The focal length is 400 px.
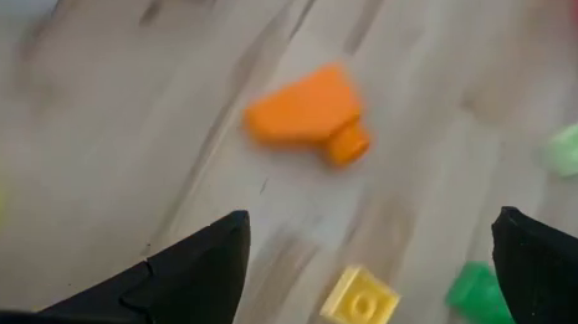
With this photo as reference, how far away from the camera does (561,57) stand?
32.2cm

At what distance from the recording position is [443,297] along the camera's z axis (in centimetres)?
25.8

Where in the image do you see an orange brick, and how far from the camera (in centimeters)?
(306, 118), 23.3 centimeters

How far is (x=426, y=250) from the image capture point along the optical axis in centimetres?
26.3

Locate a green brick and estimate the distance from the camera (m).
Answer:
[487,306], 0.233 m

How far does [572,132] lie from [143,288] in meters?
0.33

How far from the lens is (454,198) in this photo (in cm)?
27.4

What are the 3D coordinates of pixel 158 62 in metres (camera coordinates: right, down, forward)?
(-0.079, -0.061, 0.255)

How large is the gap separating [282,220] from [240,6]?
145 millimetres

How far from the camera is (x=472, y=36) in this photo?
0.31m

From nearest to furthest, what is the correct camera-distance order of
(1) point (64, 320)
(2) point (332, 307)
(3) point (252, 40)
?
1. (1) point (64, 320)
2. (2) point (332, 307)
3. (3) point (252, 40)

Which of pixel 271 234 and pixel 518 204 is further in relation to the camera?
pixel 518 204

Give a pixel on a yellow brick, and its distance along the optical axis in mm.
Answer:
[361,303], 228 mm

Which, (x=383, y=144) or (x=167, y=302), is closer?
(x=167, y=302)

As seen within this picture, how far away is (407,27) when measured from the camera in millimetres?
296

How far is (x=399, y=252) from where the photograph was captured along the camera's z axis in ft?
0.85

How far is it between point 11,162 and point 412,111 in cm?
24.4

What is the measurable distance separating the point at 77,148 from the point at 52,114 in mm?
23

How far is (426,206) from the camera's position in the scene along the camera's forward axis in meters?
0.27

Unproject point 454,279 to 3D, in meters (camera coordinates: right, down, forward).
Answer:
(0.112, 0.080, 0.261)
